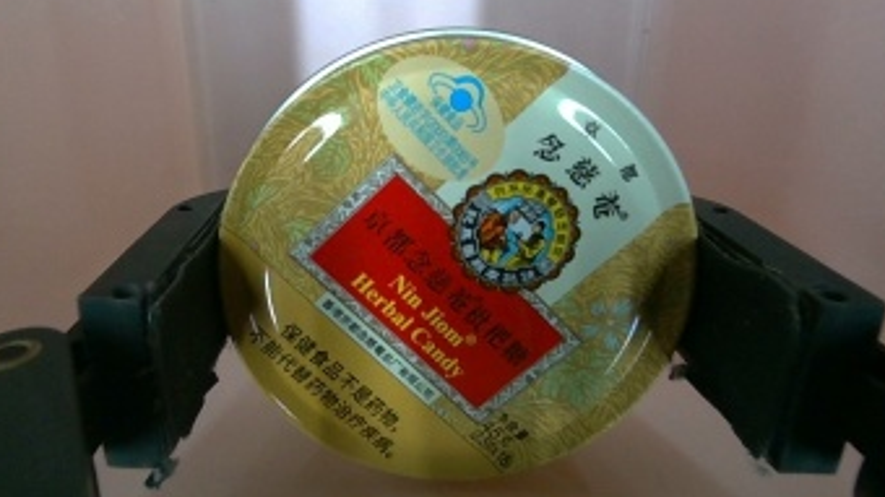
Prompt: If I'm looking through this camera, how far away is the round candy tin, in inches?
Response: 2.7

Prompt: Verify: width of the round candy tin > 4 in? Write 1 for yes and 0 for no.
Response: 0

Prompt: What's the distance from my viewpoint to the red label, in inches?
Response: 2.9

